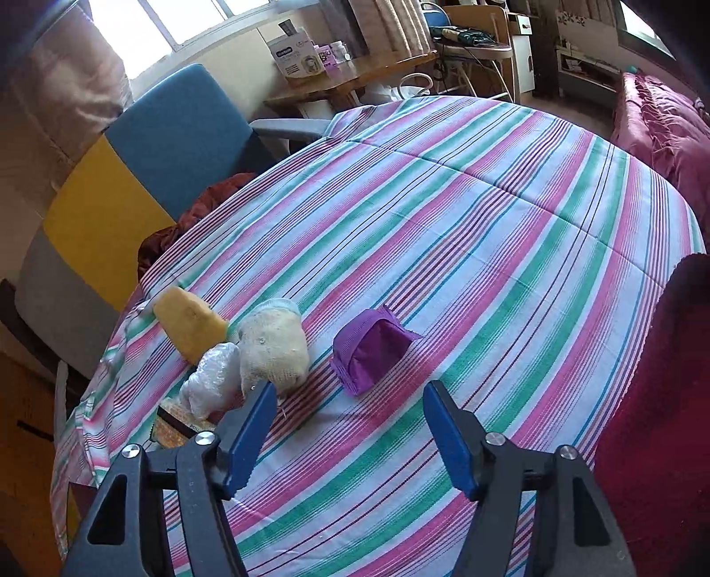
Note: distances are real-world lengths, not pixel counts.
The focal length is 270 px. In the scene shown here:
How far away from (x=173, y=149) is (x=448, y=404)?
920 millimetres

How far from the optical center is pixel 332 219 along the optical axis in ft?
0.953

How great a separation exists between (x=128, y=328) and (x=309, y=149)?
415 mm

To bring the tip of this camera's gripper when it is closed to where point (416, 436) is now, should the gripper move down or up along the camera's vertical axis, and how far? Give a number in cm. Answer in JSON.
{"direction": "down", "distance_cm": 4.3}

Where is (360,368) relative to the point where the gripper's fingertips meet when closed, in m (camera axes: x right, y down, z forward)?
(0.006, -0.001, 0.032)

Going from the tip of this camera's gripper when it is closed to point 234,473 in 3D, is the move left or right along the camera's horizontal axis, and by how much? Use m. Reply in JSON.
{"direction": "left", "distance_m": 0.035}

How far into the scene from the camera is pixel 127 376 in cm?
27.9

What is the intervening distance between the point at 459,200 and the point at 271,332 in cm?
21.5

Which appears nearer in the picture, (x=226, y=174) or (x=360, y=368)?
(x=360, y=368)

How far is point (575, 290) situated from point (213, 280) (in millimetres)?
382

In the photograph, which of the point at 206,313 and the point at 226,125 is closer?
the point at 206,313

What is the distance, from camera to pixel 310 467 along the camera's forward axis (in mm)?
168

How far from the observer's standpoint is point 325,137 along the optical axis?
434 millimetres

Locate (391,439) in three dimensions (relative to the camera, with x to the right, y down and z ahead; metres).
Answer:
(0.027, 0.083, 0.161)

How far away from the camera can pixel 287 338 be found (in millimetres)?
188

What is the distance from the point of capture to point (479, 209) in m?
0.226

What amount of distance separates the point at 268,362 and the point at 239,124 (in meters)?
0.847

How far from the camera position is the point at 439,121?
0.338 meters

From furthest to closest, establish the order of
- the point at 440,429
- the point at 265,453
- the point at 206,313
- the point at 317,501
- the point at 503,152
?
1. the point at 503,152
2. the point at 206,313
3. the point at 265,453
4. the point at 317,501
5. the point at 440,429

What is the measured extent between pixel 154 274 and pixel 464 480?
0.452 metres

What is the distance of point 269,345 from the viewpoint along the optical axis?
0.181 m

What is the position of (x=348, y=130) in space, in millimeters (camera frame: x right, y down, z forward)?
(-1, -328, 422)

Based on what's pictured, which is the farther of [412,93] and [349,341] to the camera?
[412,93]

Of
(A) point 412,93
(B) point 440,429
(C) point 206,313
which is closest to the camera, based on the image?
(B) point 440,429

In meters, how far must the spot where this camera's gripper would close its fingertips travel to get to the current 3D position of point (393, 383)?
0.060

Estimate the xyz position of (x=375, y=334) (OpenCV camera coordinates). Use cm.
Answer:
(1.6, 1.5, 16.3)

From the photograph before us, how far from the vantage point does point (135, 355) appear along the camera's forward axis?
29.2cm
